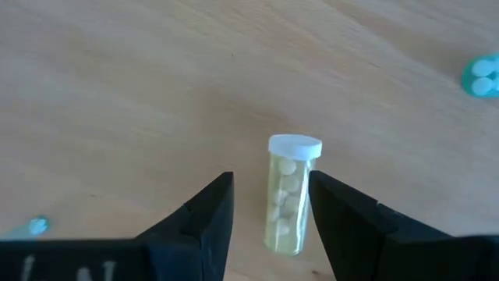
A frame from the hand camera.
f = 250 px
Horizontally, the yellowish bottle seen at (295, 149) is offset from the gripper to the right.
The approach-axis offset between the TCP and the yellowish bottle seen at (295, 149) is 0.8 in.
